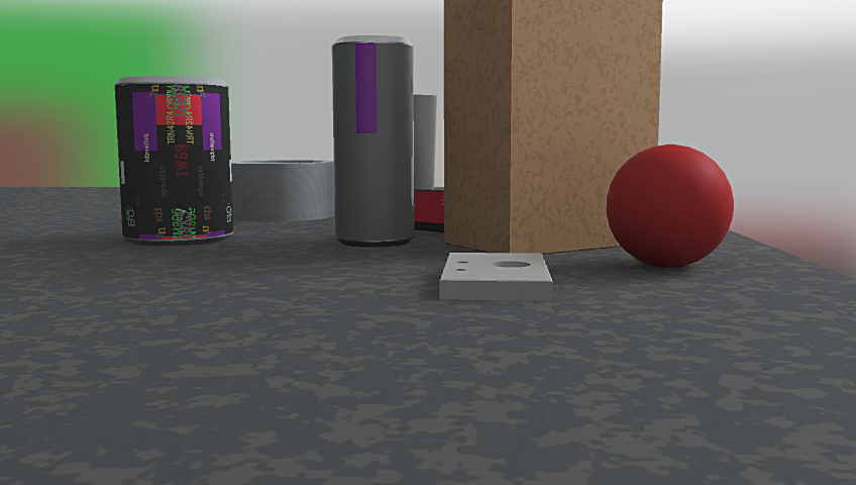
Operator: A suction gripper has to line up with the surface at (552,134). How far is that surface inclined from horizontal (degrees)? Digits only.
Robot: 90
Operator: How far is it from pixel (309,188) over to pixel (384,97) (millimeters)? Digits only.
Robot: 197
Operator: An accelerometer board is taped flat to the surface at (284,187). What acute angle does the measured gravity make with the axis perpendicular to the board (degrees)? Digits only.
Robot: 90
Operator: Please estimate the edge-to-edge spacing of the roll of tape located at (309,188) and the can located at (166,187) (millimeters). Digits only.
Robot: 84
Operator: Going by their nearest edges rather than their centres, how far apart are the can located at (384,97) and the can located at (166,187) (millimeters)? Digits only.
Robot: 75
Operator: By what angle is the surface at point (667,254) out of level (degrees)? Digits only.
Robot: 46
